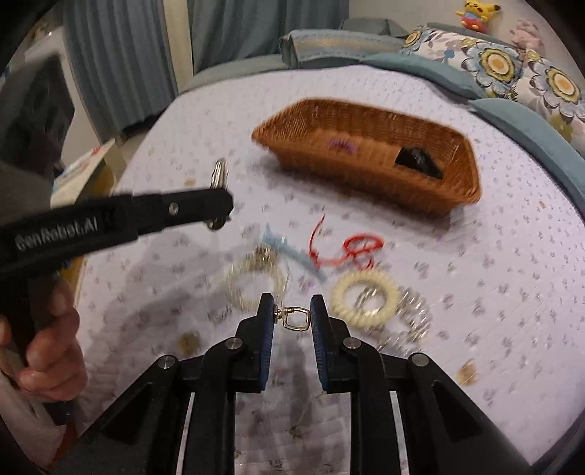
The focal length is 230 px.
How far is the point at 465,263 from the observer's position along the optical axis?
0.594ft

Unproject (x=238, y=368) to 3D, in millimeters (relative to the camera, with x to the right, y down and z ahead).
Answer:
(-18, 44, 68)

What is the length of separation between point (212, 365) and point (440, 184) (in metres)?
0.223

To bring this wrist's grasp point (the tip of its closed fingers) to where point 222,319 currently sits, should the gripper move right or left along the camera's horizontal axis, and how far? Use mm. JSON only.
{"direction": "left", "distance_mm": 57}

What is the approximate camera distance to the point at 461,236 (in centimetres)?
20.2

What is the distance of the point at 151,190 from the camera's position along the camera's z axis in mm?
298

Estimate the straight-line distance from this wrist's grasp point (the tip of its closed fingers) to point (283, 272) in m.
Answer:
0.070

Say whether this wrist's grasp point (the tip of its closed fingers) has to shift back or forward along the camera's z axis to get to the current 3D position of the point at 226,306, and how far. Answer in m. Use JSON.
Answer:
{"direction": "forward", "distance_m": 0.050}

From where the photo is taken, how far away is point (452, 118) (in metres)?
0.433

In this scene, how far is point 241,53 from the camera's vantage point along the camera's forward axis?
1.552 meters

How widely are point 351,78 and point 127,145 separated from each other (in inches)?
88.86

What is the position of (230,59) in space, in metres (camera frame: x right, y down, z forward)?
(-0.588, -1.794, 1.576)

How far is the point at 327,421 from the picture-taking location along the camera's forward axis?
0.375 feet

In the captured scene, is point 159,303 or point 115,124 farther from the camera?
point 115,124

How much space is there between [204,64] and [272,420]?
2.424 meters

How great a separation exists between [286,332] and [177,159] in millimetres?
351

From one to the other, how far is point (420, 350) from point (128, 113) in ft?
8.747

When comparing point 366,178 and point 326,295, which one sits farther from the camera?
point 366,178

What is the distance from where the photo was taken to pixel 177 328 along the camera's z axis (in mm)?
166

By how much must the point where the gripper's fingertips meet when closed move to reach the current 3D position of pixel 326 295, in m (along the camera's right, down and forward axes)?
(0.028, 0.007, 0.054)

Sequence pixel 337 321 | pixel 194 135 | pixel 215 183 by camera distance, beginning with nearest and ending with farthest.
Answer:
pixel 337 321 < pixel 215 183 < pixel 194 135

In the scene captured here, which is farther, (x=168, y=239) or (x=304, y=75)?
(x=304, y=75)

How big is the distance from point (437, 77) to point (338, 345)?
90.6 cm

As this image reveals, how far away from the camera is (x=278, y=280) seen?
0.636 feet

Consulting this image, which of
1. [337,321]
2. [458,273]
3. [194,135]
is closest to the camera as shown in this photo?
[337,321]

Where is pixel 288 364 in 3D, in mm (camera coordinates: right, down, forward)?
(-2, 87, 145)

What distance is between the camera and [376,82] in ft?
2.023
